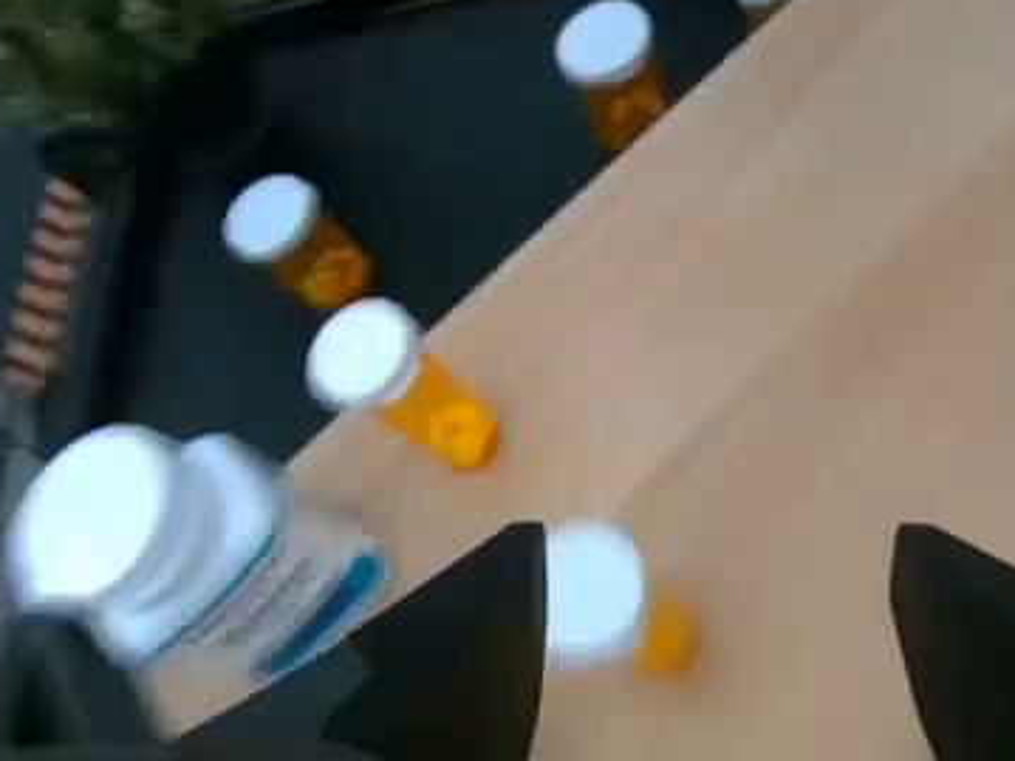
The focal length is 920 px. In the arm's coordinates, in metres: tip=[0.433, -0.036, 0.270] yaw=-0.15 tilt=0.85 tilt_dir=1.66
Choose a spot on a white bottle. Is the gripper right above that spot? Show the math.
White bottle: at (165, 541)
Where the gripper would land: (819, 726)
Offset right in the picture ≈ -0.124 m
Offset up in the picture ≈ 0.030 m
Picture right, in the arm's axes = (cos(yaw), sin(yaw)) = (cos(-0.15), sin(-0.15)) = (0.989, -0.149)
Picture up, in the arm's axes = (-sin(yaw), cos(yaw)) = (0.149, 0.989)
Move = offset right * picture right + offset up * picture up = -0.124 * (0.989, -0.149) + 0.030 * (0.149, 0.989) = (-0.118, 0.048) m
Goal = tip + move = (0.433, -0.036) + (-0.118, 0.048) = (0.315, 0.012) m
Distance to move = sqrt((-0.118)^2 + 0.048^2) = 0.127 m
Lined up (within 0.02 m)? 0.127 >= 0.02, so no
